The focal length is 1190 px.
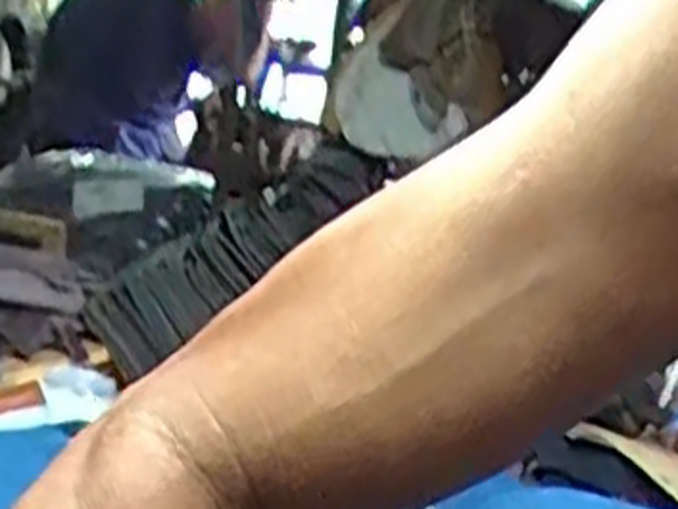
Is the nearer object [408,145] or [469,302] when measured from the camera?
[469,302]

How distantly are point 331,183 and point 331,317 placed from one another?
4.639ft

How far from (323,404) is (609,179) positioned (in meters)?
0.093

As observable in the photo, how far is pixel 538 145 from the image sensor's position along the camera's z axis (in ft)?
0.937

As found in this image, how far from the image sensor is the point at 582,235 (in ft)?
0.920

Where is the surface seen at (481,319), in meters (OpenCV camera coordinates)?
(0.035, 0.016, 0.294)

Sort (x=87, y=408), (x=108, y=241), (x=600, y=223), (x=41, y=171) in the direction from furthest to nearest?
(x=41, y=171) → (x=108, y=241) → (x=87, y=408) → (x=600, y=223)

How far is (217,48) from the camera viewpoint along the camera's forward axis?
200.6 centimetres

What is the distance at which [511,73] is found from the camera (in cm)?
187.8

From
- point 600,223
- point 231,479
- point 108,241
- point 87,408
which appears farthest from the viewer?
point 108,241

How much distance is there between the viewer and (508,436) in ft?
0.982

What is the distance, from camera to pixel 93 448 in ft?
1.088

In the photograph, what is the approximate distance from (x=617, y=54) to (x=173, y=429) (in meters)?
0.152

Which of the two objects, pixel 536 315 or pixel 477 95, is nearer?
pixel 536 315

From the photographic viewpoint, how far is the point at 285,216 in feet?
5.317

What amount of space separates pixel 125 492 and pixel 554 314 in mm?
120

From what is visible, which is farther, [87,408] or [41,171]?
[41,171]

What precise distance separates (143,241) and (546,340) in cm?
150.9

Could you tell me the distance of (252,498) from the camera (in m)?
0.313

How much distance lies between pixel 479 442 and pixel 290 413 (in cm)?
4.9

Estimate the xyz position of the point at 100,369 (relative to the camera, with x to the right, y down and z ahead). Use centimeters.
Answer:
(-26.3, 12.7, 132.7)

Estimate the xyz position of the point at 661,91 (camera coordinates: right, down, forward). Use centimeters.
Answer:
(7.3, -3.7, 26.6)

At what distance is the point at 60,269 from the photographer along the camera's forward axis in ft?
4.829
